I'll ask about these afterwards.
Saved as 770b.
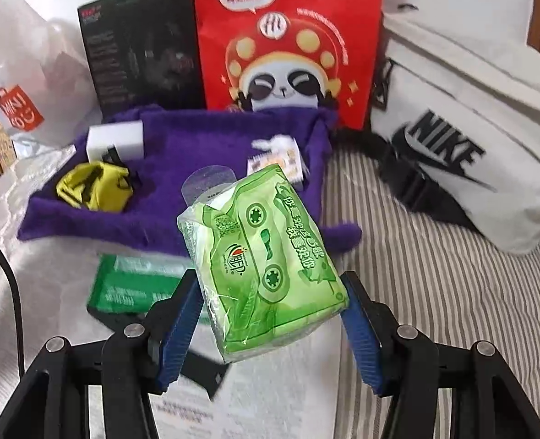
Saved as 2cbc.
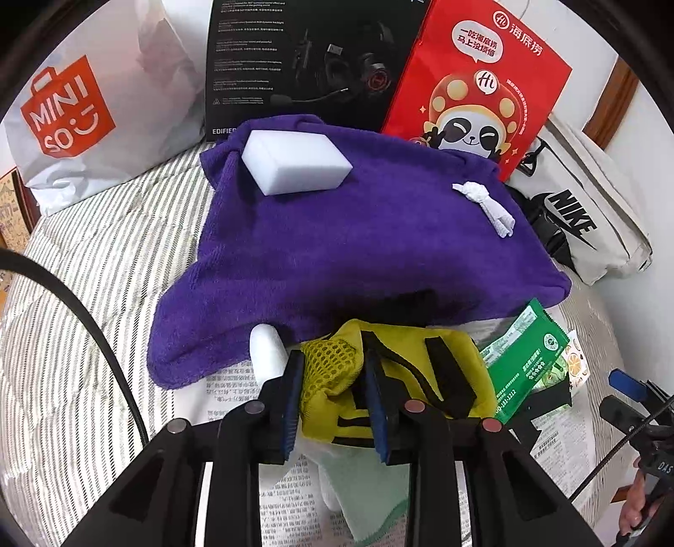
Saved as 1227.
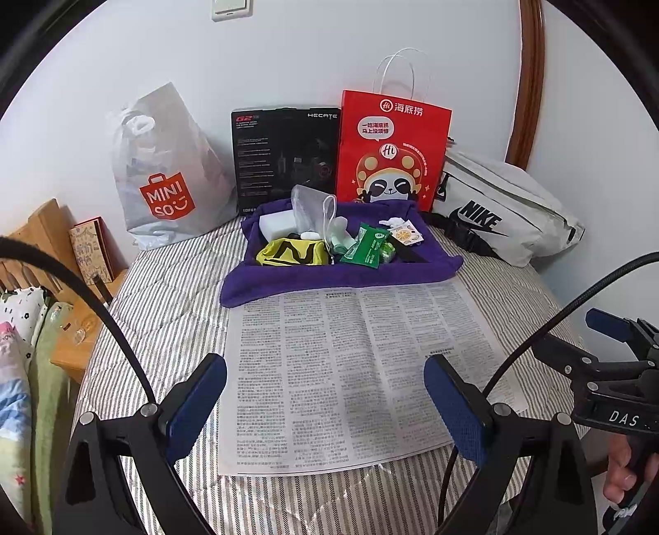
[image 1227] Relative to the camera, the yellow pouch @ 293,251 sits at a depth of 39.5 cm.
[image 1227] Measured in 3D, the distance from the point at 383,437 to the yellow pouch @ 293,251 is 29.4 cm.
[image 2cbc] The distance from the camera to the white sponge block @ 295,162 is 17.1 cm.
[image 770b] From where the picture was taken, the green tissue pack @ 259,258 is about 10.6 cm away.
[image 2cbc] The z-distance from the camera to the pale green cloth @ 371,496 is 10.8 cm.
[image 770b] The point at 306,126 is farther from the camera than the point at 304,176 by 4.5 cm.
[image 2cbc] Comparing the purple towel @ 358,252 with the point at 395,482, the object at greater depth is the purple towel @ 358,252.
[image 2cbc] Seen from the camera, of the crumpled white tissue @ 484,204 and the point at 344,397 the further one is the crumpled white tissue @ 484,204.
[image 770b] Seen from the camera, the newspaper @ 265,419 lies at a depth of 15.5 cm.
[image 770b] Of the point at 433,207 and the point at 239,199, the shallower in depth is the point at 239,199.
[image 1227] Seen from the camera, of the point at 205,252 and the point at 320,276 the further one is the point at 205,252.
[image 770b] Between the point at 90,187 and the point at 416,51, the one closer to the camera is the point at 416,51.
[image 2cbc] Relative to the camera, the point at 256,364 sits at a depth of 11.8 cm.
